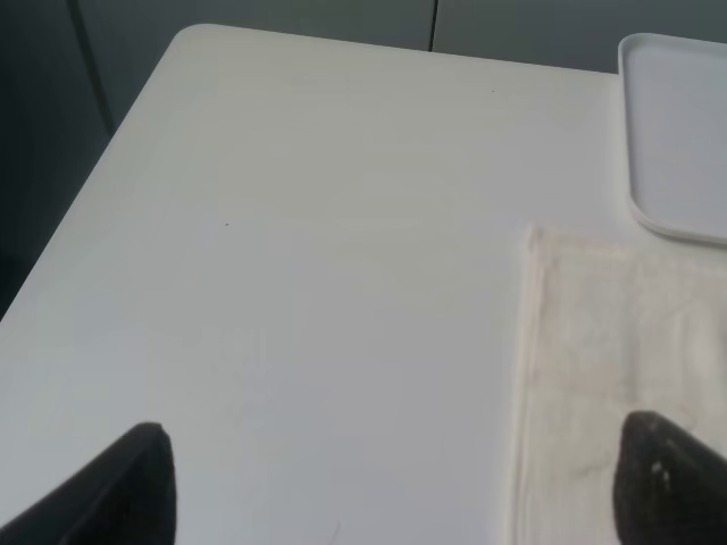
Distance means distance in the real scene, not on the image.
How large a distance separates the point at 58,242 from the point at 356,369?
0.23m

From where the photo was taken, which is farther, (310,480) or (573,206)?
(573,206)

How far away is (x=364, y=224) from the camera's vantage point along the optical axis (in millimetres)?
500

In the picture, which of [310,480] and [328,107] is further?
[328,107]

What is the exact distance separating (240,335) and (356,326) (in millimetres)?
73

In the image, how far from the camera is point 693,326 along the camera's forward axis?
455mm

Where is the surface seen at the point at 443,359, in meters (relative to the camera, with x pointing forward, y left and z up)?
(0.429, -0.050, -0.056)

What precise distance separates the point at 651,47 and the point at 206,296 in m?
0.50

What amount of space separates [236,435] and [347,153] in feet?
0.83

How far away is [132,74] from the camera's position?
0.78 m

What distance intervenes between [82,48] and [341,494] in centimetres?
60.4

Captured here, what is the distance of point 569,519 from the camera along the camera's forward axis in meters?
0.37

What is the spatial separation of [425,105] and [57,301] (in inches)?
13.15

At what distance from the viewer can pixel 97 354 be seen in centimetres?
41.9

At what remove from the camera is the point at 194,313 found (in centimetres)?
44.2

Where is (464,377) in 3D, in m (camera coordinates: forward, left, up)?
(0.421, -0.062, -0.066)

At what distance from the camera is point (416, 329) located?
17.41 inches

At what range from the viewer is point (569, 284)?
1.555 ft

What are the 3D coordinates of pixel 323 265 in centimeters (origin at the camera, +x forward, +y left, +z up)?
(47.4, 2.7, 0.3)

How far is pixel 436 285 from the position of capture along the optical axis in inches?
18.40
